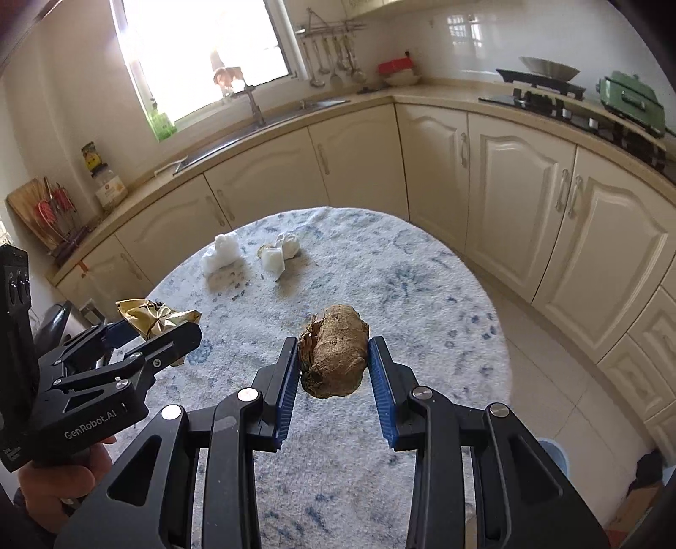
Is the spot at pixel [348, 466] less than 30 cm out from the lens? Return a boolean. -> True
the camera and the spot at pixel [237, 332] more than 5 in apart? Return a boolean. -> True
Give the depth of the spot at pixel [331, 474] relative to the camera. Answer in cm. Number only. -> 16
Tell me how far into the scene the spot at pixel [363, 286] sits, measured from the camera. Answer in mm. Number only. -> 286
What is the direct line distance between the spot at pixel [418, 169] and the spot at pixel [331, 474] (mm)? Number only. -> 1156
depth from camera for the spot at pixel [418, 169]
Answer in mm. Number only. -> 1046
